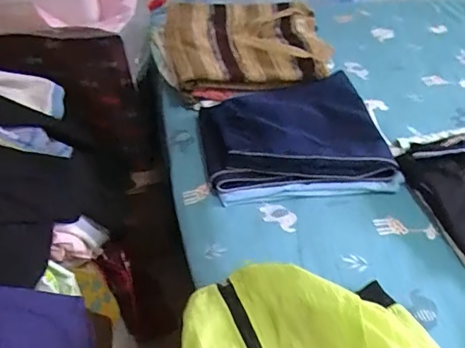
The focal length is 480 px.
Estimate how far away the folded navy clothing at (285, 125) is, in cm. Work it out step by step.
Endpoints: (205, 172), (384, 138)
Physical size ≈ 30.8 cm
Apparent size = √((384 - 205)² + (172 - 138)²) = 182 px
Depth = focal length · physical size / apparent size = 480 · 30.8 / 182 = 81.2 cm
